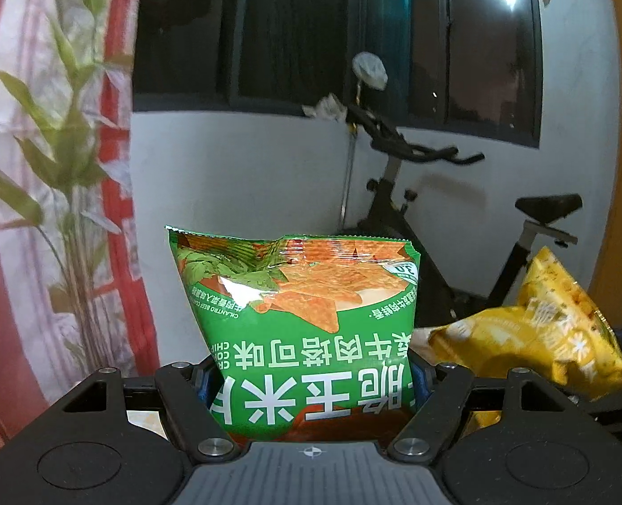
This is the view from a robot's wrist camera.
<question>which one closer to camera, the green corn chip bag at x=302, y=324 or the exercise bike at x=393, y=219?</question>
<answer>the green corn chip bag</answer>
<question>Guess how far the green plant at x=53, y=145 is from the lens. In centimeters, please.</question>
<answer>about 39.9 cm</answer>
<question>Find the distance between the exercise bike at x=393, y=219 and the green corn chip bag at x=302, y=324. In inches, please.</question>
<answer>about 47.7 in</answer>
